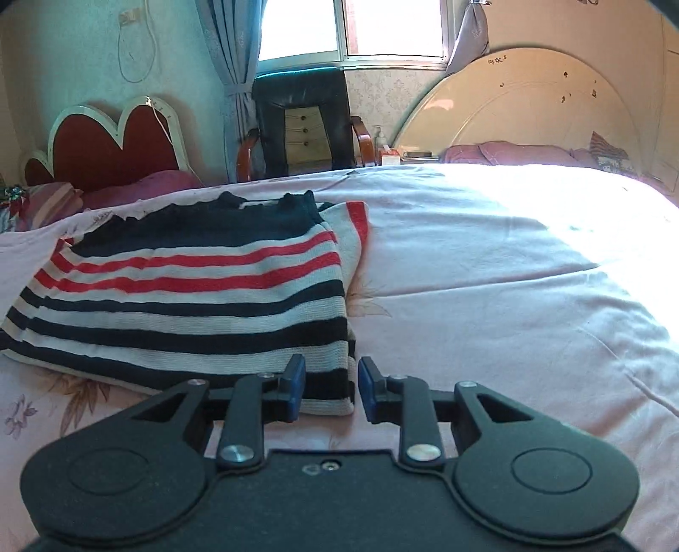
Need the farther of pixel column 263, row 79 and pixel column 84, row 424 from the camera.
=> Pixel column 263, row 79.
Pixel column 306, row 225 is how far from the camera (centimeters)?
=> Roughly 32.1 centimetres.
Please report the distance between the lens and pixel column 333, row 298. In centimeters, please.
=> Roughly 22.3 centimetres.
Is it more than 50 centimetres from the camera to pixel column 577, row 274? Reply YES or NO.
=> NO.
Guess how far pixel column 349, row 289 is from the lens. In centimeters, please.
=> Roughly 27.4 centimetres.
